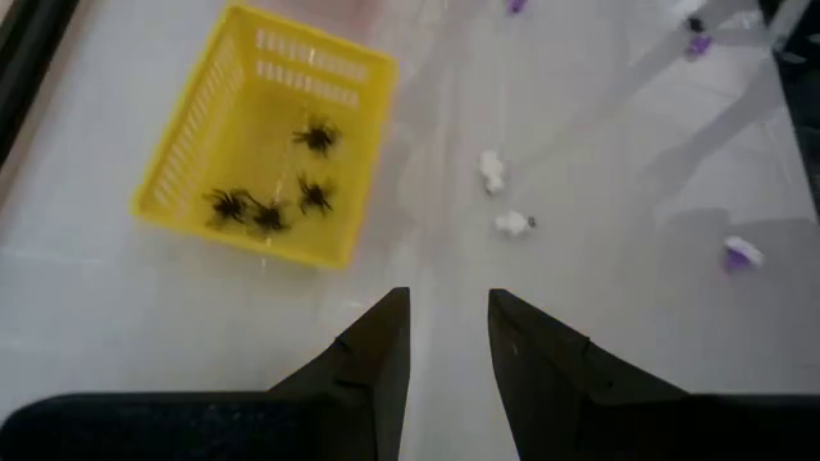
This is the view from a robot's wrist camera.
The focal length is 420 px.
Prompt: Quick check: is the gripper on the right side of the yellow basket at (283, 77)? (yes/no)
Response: yes

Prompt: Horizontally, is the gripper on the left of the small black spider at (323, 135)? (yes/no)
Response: no

